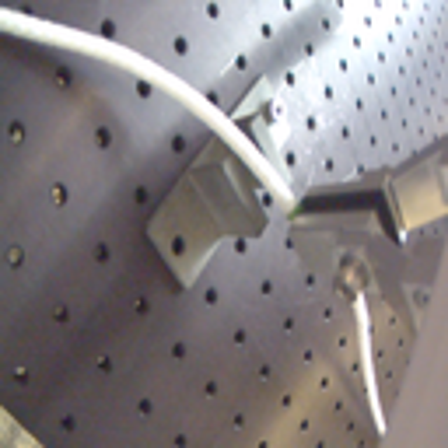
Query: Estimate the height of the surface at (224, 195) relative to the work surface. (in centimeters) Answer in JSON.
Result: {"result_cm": 2.1}
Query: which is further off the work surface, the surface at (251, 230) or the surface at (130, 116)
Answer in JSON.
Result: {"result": "surface at (251, 230)"}
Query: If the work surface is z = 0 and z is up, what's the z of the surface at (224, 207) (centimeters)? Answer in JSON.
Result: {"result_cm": 1.6}
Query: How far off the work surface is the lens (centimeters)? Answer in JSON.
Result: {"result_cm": 14.5}
